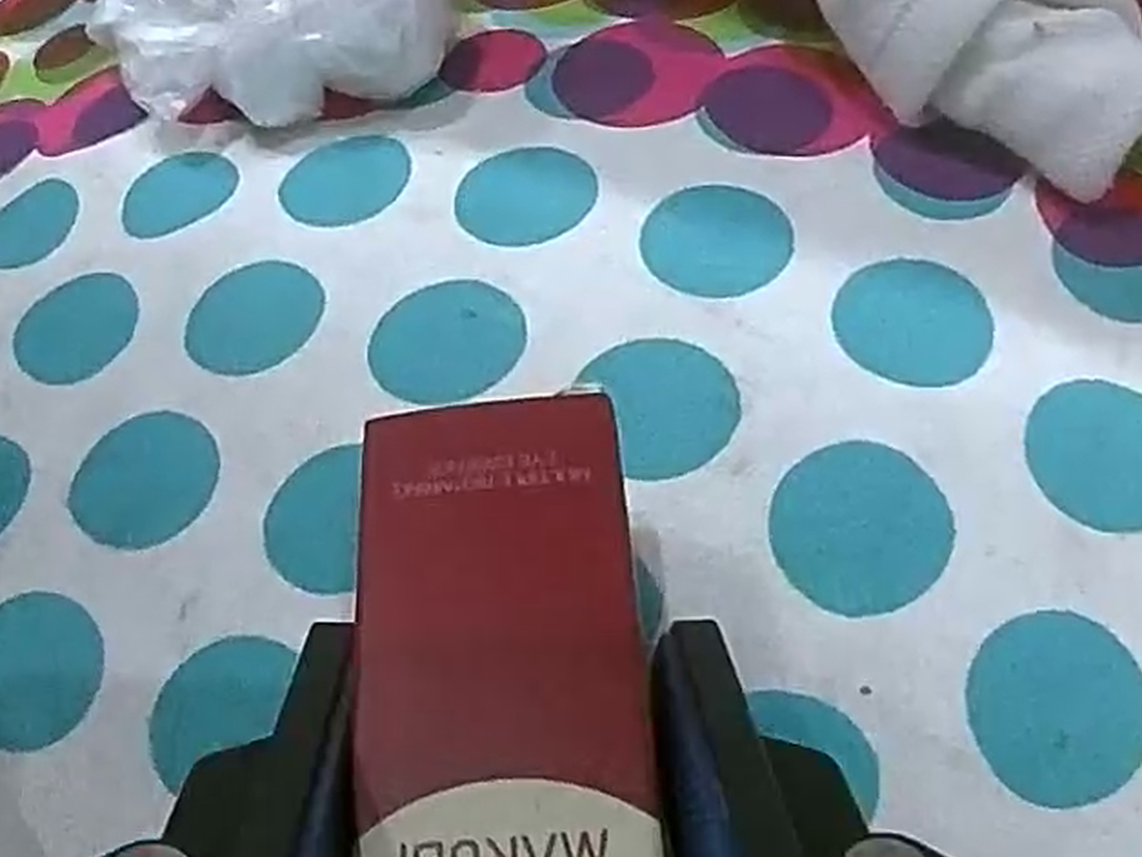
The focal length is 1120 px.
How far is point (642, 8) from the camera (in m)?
0.22
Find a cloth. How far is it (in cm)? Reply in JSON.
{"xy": [991, 20], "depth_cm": 15.5}
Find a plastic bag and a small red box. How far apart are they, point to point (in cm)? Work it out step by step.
Plastic bag: at (264, 11), depth ≈ 19.0 cm
Small red box: at (508, 817), depth ≈ 9.1 cm
Offset across the image ≈ 11.2 cm
Depth offset = 19.0 − 9.1 = 9.9 cm
Total distance = √(offset across the image² + depth offset²) = √(11.2² + 9.9²) = 14.9 cm
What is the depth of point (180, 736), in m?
0.13
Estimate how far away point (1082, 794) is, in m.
0.11
